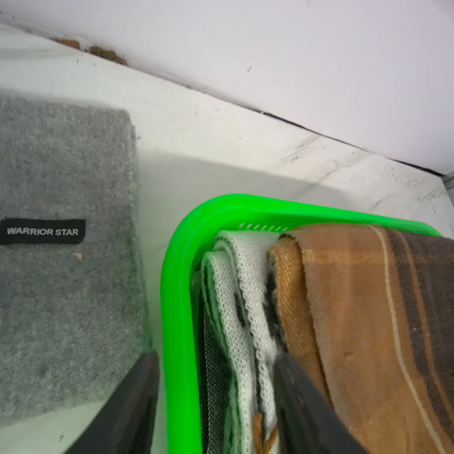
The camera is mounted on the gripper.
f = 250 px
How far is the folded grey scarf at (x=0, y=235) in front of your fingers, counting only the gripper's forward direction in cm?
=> 8.2 cm
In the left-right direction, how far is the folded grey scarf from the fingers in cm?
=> left by 14.4 cm
